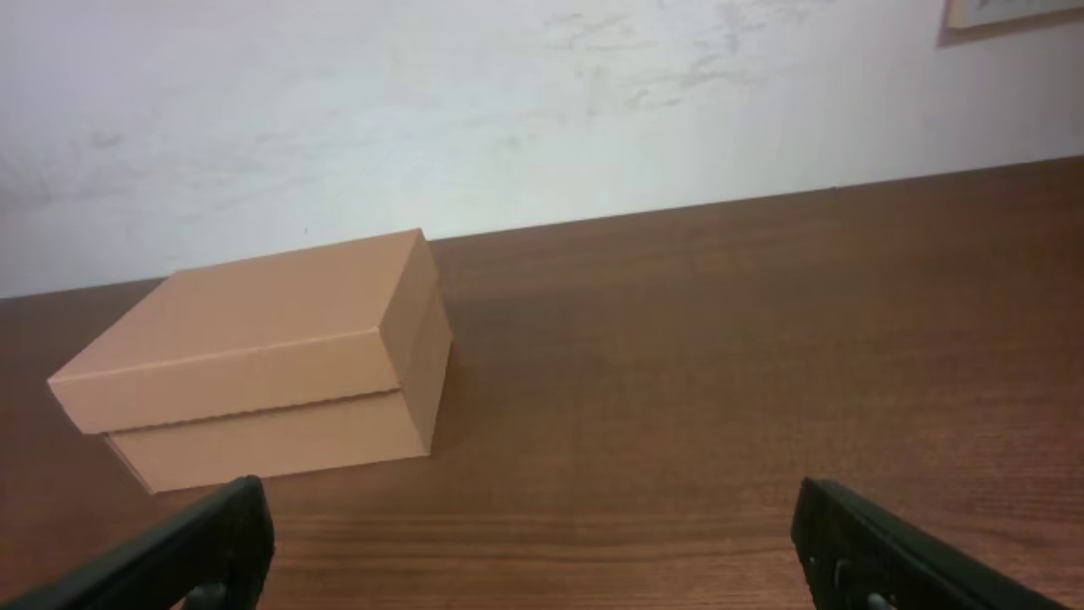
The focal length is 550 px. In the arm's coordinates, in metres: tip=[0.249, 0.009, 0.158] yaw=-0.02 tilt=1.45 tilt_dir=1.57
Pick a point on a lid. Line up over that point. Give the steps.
Lid: pixel (273, 331)
Where the gripper would land: below the image
Offset right in the image ≈ -0.164 m
Offset up in the image ≈ 0.191 m
Image right, in the arm's axes = (cos(yaw), sin(yaw)) = (cos(-0.02), sin(-0.02)) = (1.000, -0.020)
Image up, in the arm's axes = (-sin(yaw), cos(yaw)) = (0.020, 1.000)
Move = offset right · image right + offset up · image up = -0.164 · (1.000, -0.020) + 0.191 · (0.020, 1.000) = (-0.160, 0.194) m
Target = tip + move = (0.249, 0.009) + (-0.160, 0.194) = (0.089, 0.203) m
Distance to move = √((-0.160)² + 0.194²) = 0.251 m
Lined up already (within 0.02 m)? 0.251 ≥ 0.02, so no
